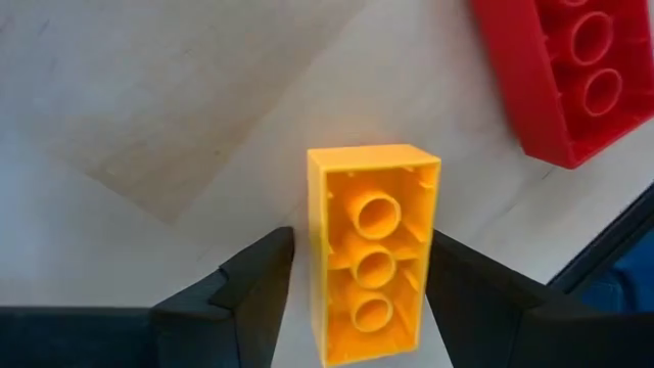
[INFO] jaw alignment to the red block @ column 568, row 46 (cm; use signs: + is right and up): [+4.9, +6.0]
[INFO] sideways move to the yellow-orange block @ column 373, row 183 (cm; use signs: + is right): +0.2
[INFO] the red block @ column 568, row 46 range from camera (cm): 8.1
